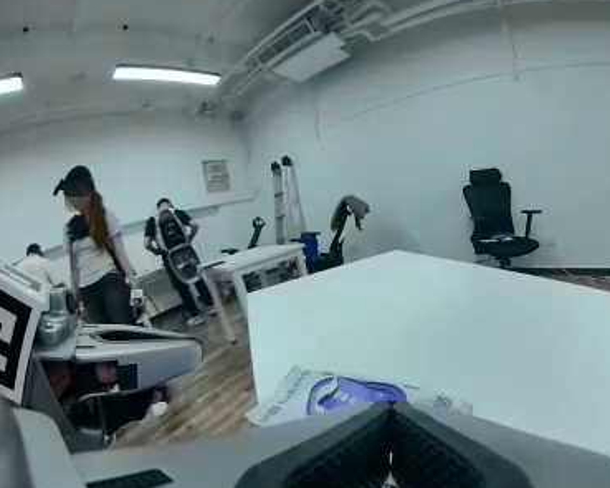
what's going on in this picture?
a few people are in a white-walled room with wooden flooring, white tables, chairs and some robotic-looking equipment, seen past dark gripper jaws at the bottom.
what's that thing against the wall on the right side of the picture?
it's a black office chair with a headrest and armrests.
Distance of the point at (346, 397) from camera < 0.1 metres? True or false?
false
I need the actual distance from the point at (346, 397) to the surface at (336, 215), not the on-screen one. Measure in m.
2.62 metres
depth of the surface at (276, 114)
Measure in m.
4.00 metres
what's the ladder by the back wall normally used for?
climbing up to reach high places
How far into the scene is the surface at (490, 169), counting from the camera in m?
1.95 metres
